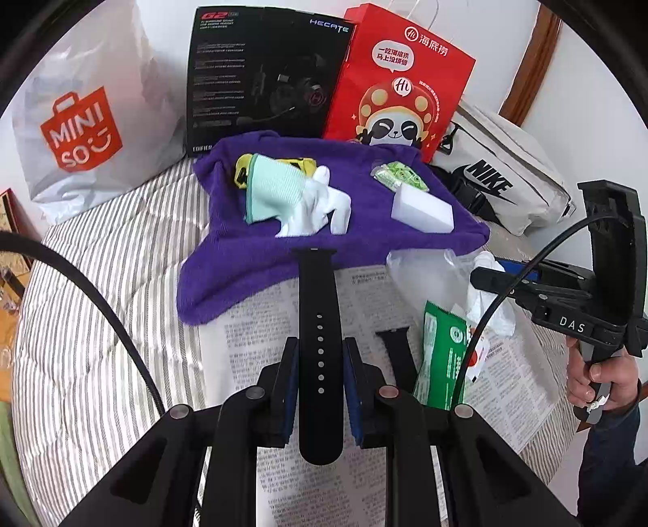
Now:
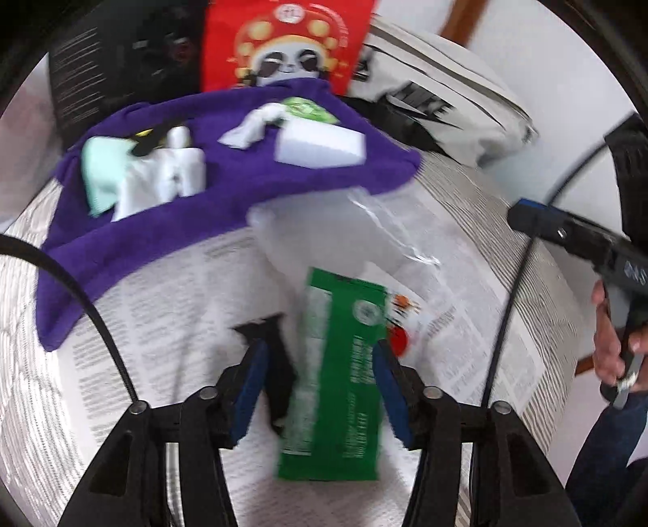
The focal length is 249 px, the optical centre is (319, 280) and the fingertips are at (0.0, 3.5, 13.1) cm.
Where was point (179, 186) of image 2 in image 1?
[328, 221]
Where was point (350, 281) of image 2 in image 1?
[446, 313]
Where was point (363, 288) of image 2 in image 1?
[453, 318]
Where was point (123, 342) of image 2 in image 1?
[286, 330]
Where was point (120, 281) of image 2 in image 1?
[280, 283]
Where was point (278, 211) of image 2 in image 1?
[404, 259]
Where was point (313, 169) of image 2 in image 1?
[419, 231]
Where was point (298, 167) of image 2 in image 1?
[408, 226]
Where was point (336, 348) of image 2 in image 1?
[439, 354]
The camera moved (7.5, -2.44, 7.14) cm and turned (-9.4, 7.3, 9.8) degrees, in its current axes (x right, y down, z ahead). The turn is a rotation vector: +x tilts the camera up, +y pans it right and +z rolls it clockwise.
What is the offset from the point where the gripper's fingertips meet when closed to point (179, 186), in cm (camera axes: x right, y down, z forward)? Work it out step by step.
Same point in image 1: (328, 221)
Lens distortion: too large to triangulate
Estimated depth: about 15.5 cm
Right of the camera: about -10.5 cm
Down from the camera: about -7.0 cm
Offset = (right, down, depth) - fingertips = (-10.5, -7.0, 15.5) - (0.0, 3.5, 13.1) = (-10.5, -10.5, 2.4) cm
Between the fingers? no
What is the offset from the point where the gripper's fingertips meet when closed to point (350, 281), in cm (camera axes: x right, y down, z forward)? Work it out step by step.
Same point in image 1: (446, 313)
Lens distortion: too large to triangulate
Estimated depth: about 16.0 cm
Right of the camera = (x - centre x) * depth / focal length = (350 - 319) * 16.0 / 249 = 2.0 cm
Down from the camera = (y - centre y) * depth / focal length = (281 - 280) * 16.0 / 249 = 0.1 cm
Offset = (right, down, depth) - fingertips = (2.0, 0.1, 16.0) - (0.0, 3.5, 13.1) = (2.0, -3.4, 2.9) cm
Between the fingers? no
